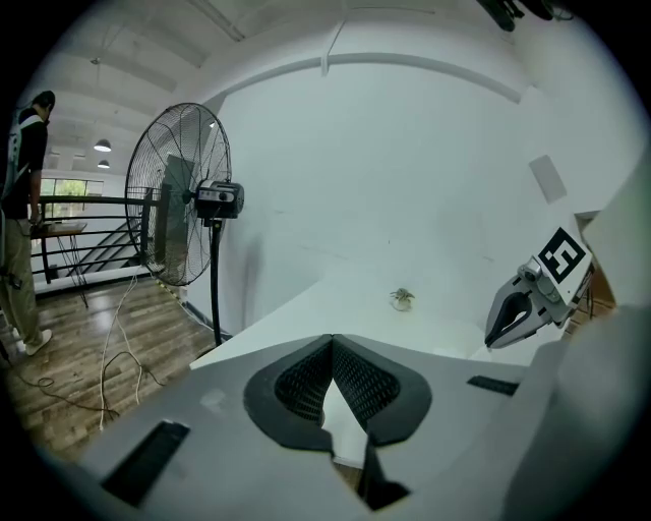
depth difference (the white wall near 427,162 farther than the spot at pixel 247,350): 28.3 cm
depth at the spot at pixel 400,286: 60.7 cm
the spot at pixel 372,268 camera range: 63.5 cm
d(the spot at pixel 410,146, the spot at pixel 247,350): 87.2 cm
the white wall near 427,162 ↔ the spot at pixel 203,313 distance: 179.2 cm
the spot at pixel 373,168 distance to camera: 58.9 cm
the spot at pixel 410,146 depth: 52.7 cm
